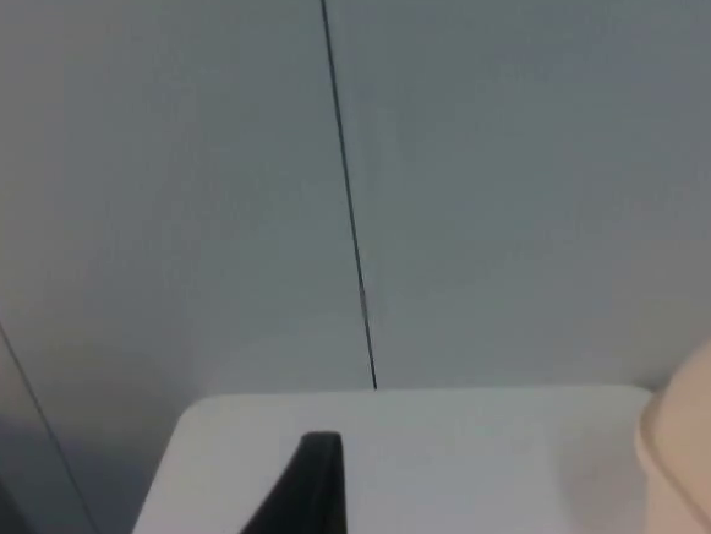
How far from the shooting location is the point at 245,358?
0.804 m

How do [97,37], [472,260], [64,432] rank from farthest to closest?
[64,432] → [472,260] → [97,37]

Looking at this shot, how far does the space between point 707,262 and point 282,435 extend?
0.447 metres

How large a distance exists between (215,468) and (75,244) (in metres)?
0.257

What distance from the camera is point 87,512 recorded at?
0.978m

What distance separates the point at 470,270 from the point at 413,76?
20.1 centimetres

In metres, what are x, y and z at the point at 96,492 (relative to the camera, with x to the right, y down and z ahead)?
(-0.326, 0.284, 0.952)

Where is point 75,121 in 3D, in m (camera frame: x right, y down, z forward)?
(-0.242, -0.125, 0.658)

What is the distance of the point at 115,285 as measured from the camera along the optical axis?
0.758 meters

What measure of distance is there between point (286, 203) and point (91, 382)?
1.087 ft

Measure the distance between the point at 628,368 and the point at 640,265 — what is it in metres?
0.130

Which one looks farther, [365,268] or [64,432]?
[64,432]

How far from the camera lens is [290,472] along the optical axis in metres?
0.103

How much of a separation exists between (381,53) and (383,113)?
5.1 centimetres

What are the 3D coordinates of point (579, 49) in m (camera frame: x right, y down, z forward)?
(0.176, -0.170, 0.593)

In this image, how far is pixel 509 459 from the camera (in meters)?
0.715

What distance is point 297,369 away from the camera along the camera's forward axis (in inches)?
31.86

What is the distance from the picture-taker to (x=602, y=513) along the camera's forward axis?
0.650m

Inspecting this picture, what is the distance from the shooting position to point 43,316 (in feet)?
2.582

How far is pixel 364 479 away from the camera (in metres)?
0.710

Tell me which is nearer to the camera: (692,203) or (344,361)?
(692,203)

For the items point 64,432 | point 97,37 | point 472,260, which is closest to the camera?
point 97,37

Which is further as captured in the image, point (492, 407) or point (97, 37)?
point (492, 407)
